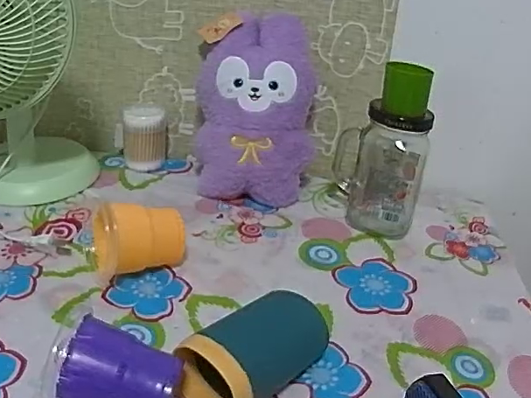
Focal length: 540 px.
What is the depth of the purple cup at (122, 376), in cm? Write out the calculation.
Physical span ≈ 7.5 cm
Opposite edges: (57, 358), (175, 392)
Span in the image = √((175 − 57)² + (392 − 358)²) = 123 px
Distance = focal length × physical span ÷ span in the image = 540 × 7.5 ÷ 123 = 32.9 cm
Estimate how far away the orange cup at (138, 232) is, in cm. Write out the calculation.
Physical span ≈ 6.0 cm
Opposite edges: (137, 204), (140, 272)
Span in the image = √((140 − 137)² + (272 − 204)²) = 68 px
Distance = focal length × physical span ÷ span in the image = 540 × 6.0 ÷ 68 = 47.6 cm
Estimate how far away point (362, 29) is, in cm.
60.5
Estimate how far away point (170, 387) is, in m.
0.323
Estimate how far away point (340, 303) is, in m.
0.474
